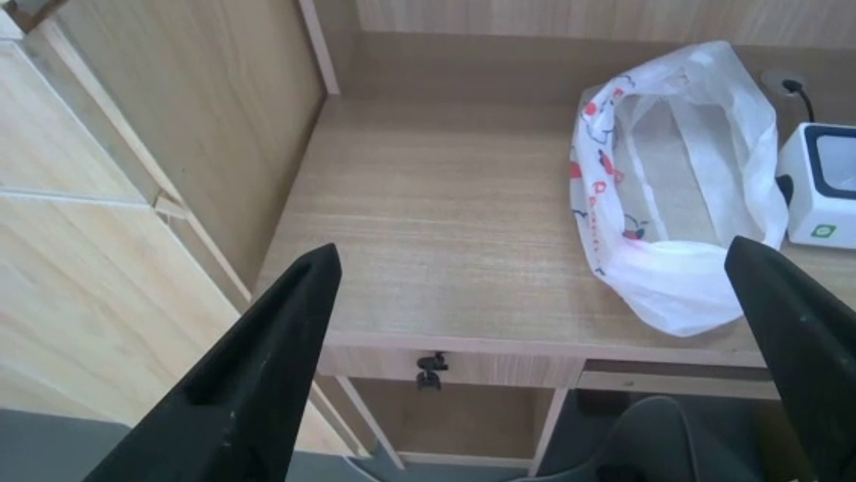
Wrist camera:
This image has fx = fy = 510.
Edge to edge, the bag spans 20.1 centimeters.
